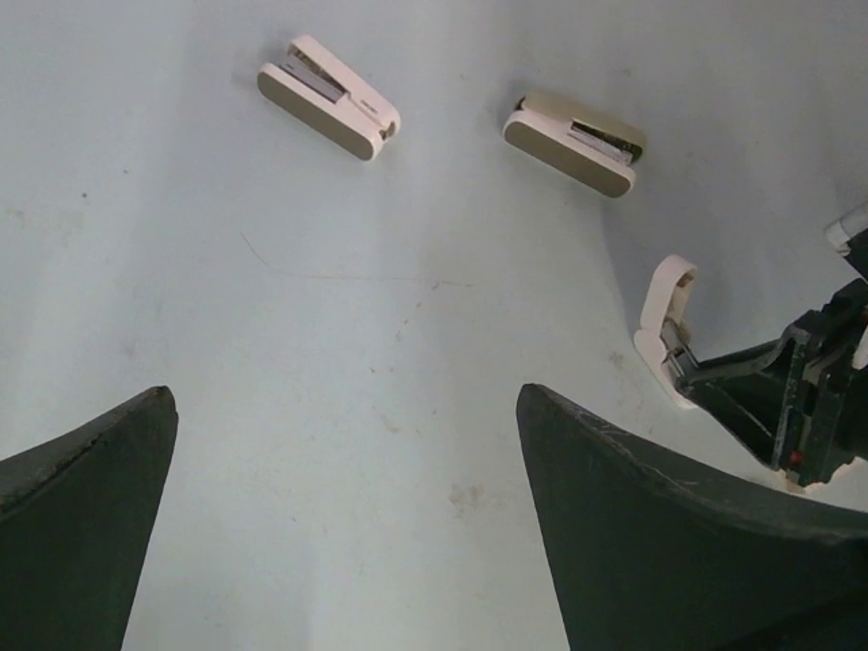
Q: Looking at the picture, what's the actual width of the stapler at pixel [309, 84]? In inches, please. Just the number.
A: 1.9
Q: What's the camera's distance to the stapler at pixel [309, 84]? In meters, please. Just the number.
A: 0.416
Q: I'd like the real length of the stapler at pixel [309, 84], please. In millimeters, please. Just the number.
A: 98
